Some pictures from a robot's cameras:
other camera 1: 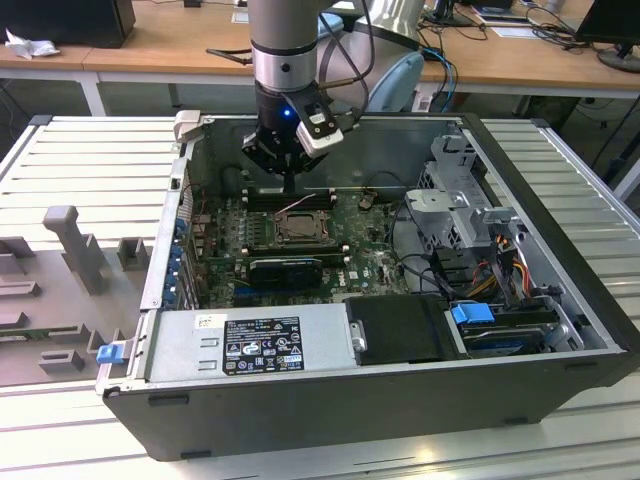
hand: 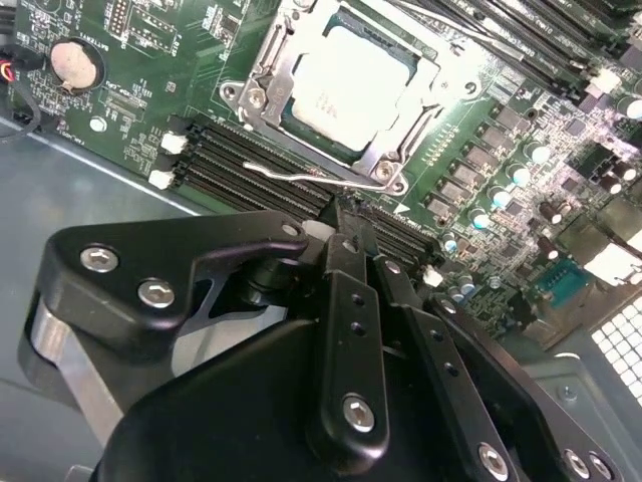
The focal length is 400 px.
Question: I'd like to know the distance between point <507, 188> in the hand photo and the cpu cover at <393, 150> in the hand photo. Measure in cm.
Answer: 6.3 cm.

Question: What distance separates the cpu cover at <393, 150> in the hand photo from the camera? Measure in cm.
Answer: 18.9 cm.

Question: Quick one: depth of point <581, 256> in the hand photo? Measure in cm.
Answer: 19.2 cm.

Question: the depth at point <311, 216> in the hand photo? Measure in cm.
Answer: 21.4 cm.

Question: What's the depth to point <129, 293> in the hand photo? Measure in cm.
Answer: 6.7 cm.

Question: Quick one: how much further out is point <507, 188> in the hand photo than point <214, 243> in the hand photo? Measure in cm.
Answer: 11.1 cm.

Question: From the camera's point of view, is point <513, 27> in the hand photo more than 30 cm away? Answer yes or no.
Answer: No.

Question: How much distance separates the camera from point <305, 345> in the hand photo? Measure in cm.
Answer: 8.0 cm.

